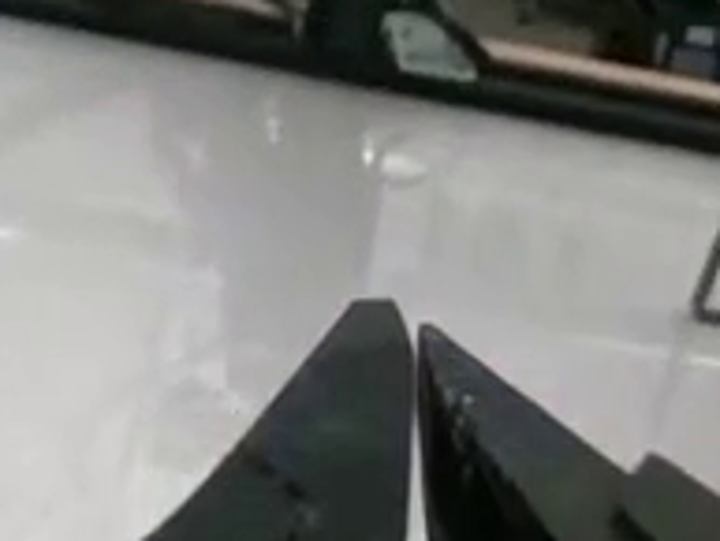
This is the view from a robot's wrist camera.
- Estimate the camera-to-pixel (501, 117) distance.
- 73.3 centimetres
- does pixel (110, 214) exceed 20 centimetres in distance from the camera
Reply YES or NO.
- YES
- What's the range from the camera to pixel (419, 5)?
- 75.3 centimetres
